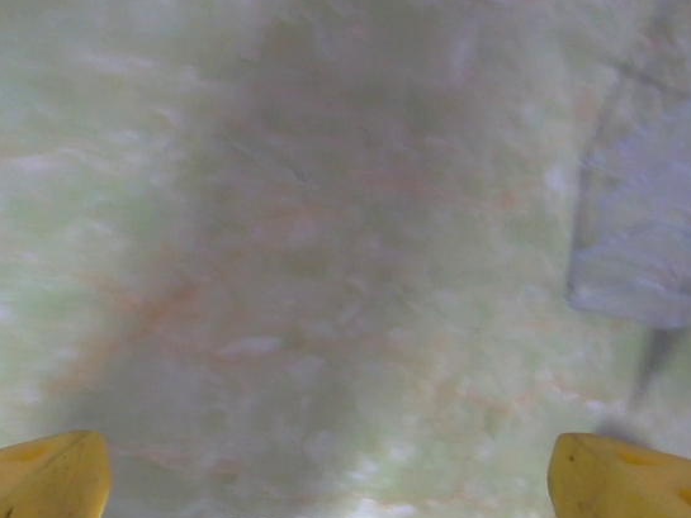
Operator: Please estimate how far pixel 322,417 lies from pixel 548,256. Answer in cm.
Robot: 17.5 cm.
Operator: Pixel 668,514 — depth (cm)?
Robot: 6.5 cm.
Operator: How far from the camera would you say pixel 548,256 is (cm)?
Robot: 31.8 cm.
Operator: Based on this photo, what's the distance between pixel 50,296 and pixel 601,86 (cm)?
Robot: 35.2 cm.
